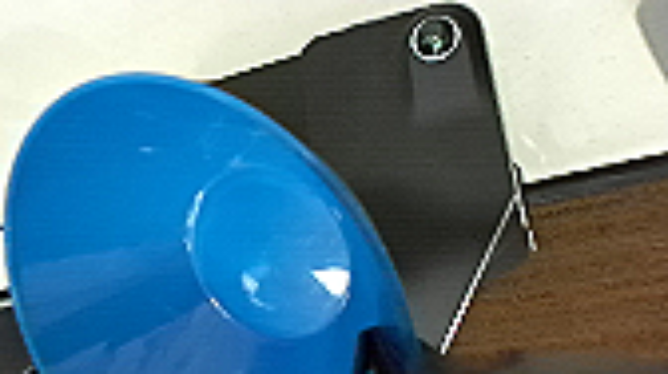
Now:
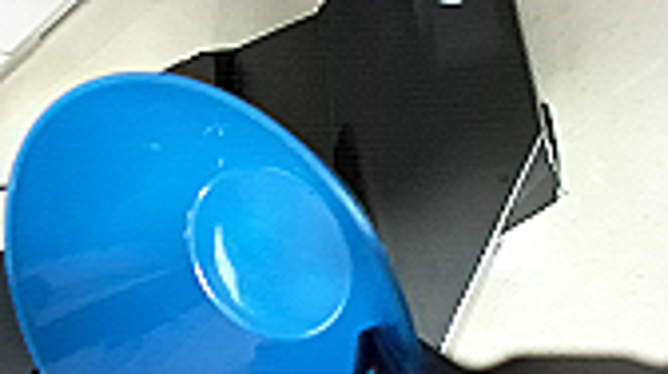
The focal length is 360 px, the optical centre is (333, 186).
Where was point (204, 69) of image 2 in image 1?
hidden
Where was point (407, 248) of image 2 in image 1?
hidden
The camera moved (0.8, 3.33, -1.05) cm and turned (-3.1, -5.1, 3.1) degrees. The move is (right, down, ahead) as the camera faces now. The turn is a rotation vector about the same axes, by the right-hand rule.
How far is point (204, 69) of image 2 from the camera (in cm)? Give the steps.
Match in image 1: hidden, so can't triangulate
Estimated depth ≈ 57.6 cm
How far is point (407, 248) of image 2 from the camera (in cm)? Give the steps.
Match in image 1: hidden, so can't triangulate
Estimated depth ≈ 40.7 cm
